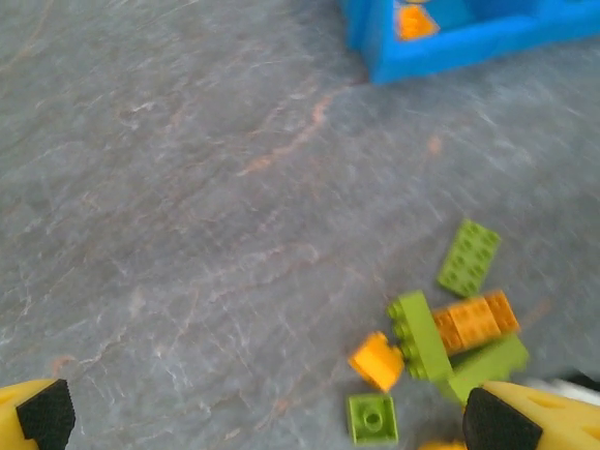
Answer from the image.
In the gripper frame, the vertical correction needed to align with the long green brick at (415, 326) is 11.2 centimetres down.
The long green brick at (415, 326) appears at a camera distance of 30.3 centimetres.
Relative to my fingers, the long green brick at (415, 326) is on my right.
